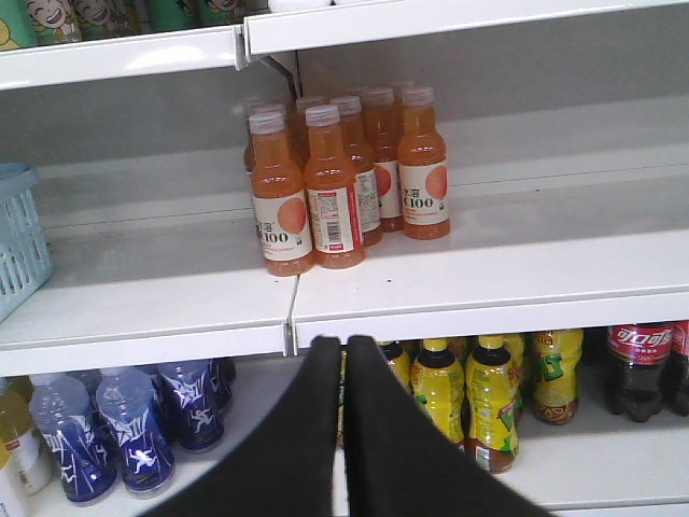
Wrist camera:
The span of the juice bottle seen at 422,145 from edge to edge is 2.3 inches.
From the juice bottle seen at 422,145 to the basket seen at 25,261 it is 20.7 inches.
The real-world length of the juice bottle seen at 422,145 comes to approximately 7.8 inches.
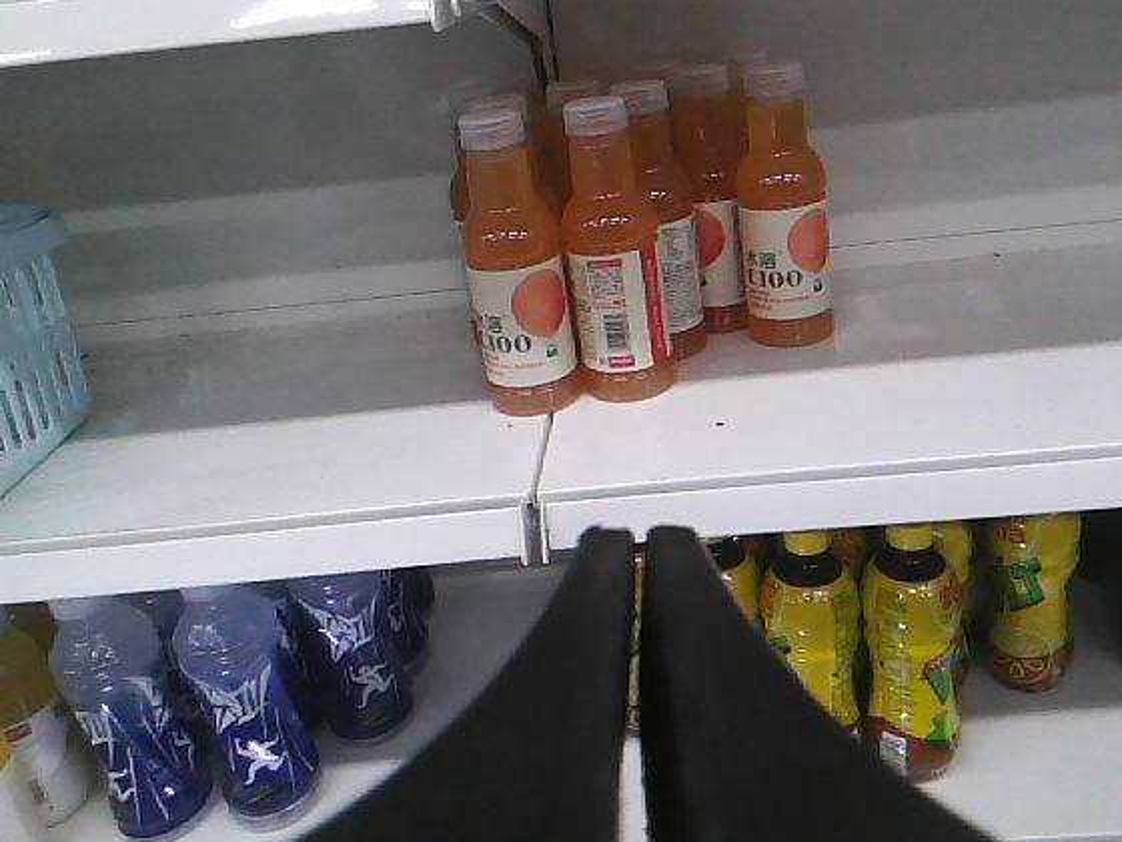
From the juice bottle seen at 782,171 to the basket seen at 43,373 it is 20.6 inches.
